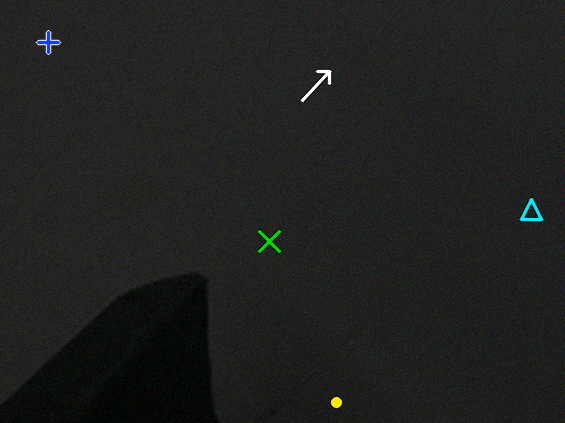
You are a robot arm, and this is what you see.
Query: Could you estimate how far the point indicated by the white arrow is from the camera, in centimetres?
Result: 13.8cm.
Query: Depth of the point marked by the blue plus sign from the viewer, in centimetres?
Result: 15.8cm.
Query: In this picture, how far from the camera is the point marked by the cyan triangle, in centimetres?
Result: 11.5cm.
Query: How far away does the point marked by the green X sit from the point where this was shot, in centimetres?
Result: 12.4cm.
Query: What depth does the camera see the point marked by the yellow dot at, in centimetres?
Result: 10.8cm.
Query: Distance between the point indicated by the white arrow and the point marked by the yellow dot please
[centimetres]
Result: 6.6cm.
